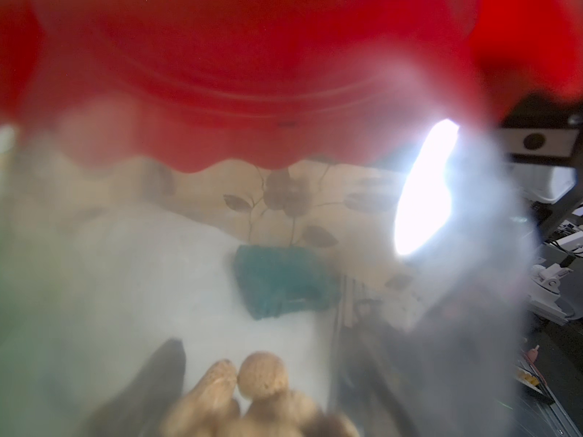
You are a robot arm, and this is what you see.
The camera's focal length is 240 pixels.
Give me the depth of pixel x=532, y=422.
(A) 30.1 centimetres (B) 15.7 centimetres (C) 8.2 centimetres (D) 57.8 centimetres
(D) 57.8 centimetres

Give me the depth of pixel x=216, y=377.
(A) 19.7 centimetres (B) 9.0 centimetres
(B) 9.0 centimetres

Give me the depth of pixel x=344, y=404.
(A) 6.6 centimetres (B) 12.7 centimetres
(A) 6.6 centimetres

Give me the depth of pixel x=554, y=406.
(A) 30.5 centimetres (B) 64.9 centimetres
(B) 64.9 centimetres

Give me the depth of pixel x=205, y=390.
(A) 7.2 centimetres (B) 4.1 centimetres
(A) 7.2 centimetres

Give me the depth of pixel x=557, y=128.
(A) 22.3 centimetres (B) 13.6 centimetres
(B) 13.6 centimetres

